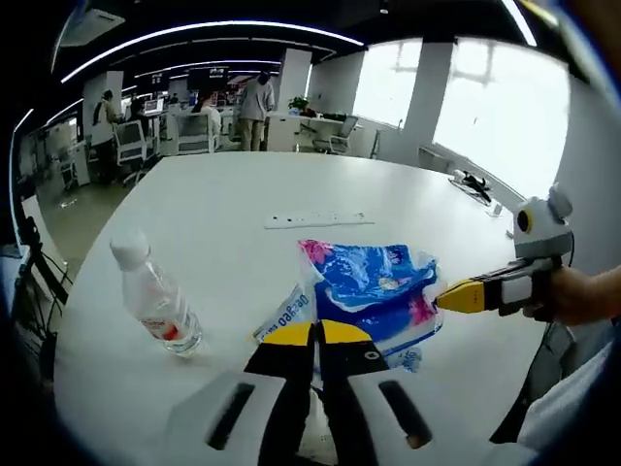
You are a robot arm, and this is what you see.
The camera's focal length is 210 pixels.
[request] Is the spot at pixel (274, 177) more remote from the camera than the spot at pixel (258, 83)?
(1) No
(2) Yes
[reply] 1
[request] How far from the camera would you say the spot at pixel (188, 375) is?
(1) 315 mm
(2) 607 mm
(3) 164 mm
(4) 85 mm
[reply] 3
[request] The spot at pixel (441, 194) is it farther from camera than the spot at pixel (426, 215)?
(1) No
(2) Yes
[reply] 2
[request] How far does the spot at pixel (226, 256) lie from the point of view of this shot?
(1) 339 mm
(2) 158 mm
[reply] 1
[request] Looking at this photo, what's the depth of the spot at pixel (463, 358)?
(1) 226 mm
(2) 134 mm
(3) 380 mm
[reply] 1
